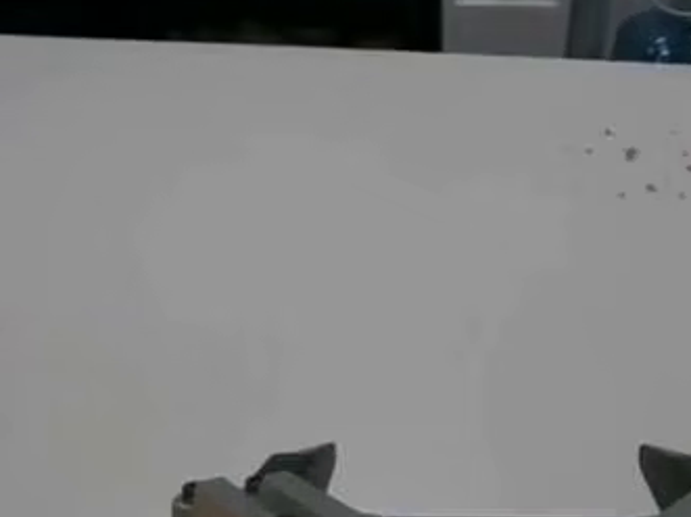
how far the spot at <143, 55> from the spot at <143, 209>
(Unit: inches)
9.5
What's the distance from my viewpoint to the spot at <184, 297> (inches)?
15.4
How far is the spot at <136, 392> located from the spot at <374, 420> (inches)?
4.6
